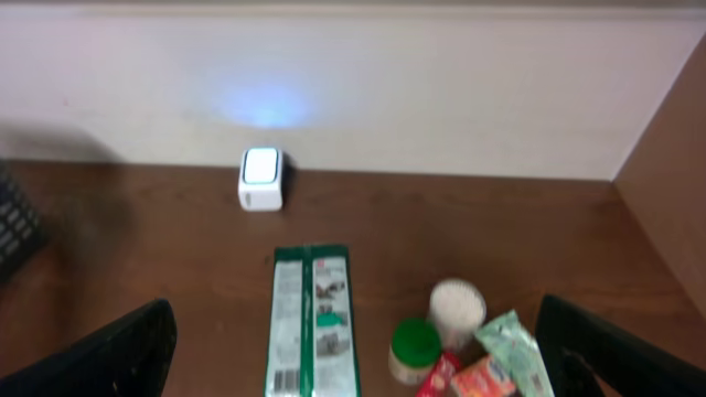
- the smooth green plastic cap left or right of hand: right
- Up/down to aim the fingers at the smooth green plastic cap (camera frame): down
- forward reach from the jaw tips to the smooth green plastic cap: 29.3 cm
